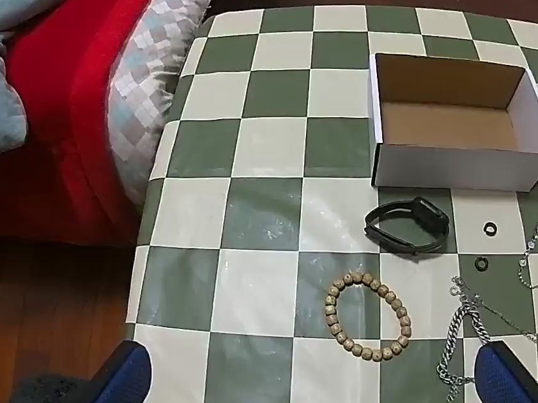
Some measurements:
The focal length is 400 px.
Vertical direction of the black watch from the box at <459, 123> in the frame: down
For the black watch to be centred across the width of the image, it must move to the left.
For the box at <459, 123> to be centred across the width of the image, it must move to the left.
